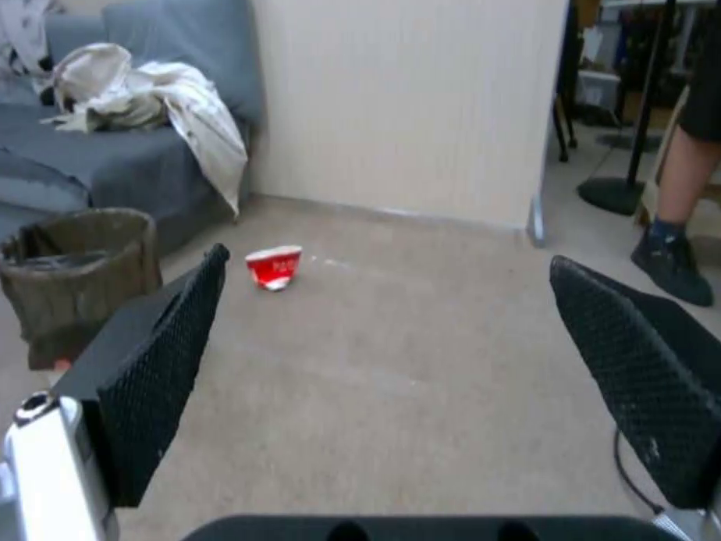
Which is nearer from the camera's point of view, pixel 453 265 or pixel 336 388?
pixel 336 388

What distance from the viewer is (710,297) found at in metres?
1.058

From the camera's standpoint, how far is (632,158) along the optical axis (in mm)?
1711

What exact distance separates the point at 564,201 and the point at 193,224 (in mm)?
1534

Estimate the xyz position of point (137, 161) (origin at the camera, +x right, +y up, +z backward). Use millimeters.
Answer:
(-622, 228, -1063)

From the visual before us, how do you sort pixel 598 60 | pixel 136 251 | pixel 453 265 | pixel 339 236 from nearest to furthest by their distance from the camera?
1. pixel 136 251
2. pixel 453 265
3. pixel 339 236
4. pixel 598 60

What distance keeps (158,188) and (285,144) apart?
1.934 ft

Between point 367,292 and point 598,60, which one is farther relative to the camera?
point 598,60

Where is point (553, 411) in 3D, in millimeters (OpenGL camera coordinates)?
(374, -206, -737)

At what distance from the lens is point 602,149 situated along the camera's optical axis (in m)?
2.504

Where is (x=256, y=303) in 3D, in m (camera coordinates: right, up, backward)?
(-0.279, -0.066, -1.021)

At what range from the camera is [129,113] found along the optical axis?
1.234 metres

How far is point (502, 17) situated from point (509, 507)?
115.5 centimetres

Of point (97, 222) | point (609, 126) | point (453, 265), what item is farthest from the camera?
point (609, 126)

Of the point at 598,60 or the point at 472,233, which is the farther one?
the point at 598,60

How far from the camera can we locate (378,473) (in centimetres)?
62.8

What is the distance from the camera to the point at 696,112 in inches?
38.87

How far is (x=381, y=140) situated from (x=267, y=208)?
1.646 feet

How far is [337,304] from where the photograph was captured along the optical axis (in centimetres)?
102.7

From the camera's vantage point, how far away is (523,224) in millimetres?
1443

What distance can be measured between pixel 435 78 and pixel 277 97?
625 millimetres

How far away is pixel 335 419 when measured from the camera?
2.358ft

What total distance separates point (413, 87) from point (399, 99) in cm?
5.9
